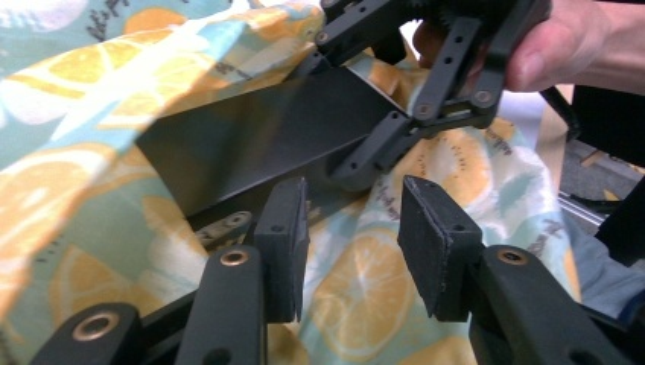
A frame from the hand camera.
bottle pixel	bottle not visible
